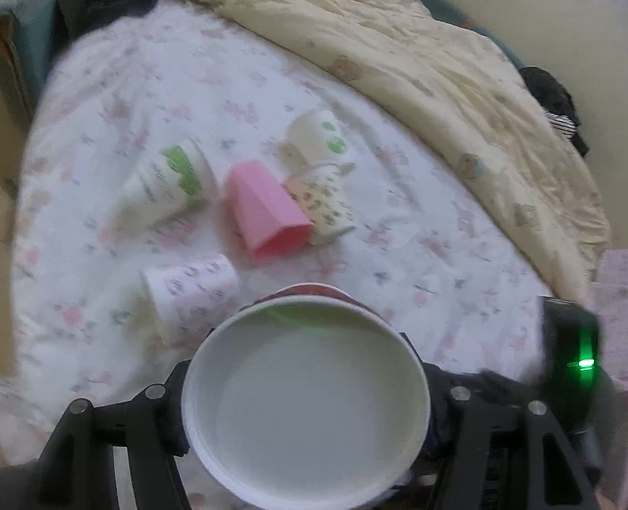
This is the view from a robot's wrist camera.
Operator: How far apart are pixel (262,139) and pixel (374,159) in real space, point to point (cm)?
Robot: 17.3
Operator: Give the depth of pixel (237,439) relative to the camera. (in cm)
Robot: 6.3
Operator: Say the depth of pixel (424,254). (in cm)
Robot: 37.2
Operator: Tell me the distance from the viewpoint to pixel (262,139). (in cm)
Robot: 36.0
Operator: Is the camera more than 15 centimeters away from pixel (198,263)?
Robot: Yes.
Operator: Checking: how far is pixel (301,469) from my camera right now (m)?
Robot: 0.060
